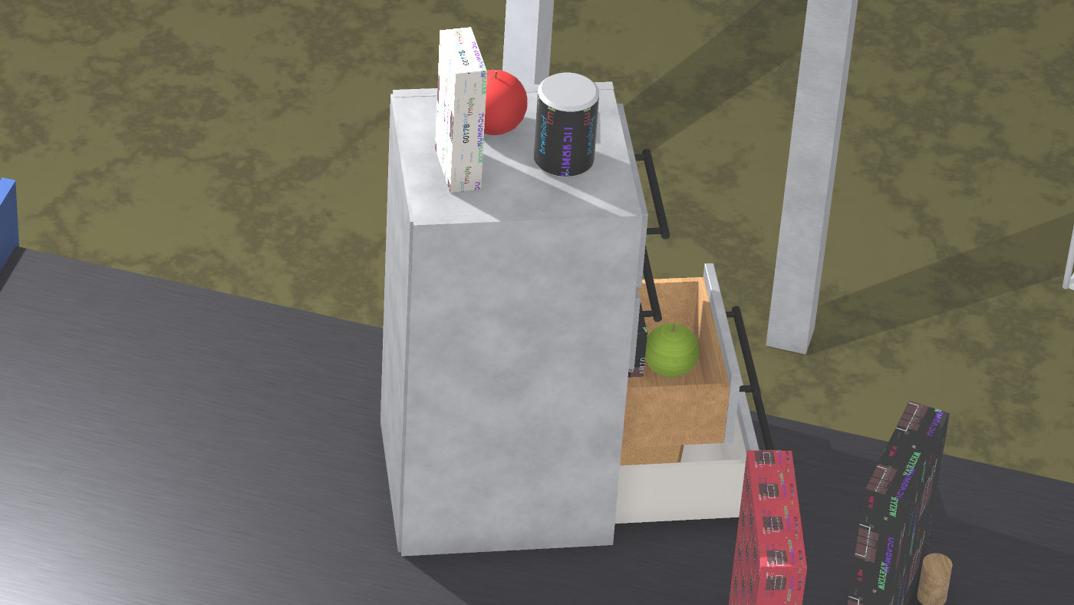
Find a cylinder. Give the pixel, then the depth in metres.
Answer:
(934, 580), 4.790 metres

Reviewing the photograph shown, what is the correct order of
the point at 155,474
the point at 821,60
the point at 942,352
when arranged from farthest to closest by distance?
1. the point at 942,352
2. the point at 821,60
3. the point at 155,474

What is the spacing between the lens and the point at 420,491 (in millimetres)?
4772

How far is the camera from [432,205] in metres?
4.507

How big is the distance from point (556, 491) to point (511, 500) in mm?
59

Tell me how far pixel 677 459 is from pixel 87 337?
84.6cm

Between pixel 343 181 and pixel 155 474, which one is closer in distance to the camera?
pixel 155 474

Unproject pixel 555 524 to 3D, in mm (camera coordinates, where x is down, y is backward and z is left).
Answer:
(287, -4841, -24)

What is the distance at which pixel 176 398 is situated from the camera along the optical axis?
5048 millimetres

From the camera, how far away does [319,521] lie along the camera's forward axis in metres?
4.884

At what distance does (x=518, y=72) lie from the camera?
21.084ft

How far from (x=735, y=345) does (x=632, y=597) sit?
170.2 cm

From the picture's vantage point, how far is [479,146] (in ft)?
14.725

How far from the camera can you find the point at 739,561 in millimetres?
4674

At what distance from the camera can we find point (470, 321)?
4.590 metres

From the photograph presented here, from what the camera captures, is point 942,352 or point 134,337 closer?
point 134,337

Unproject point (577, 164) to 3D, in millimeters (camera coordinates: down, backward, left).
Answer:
(-167, -4545, -49)

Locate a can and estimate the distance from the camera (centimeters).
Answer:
[566, 124], 450.1 centimeters

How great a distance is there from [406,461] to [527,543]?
0.746 ft
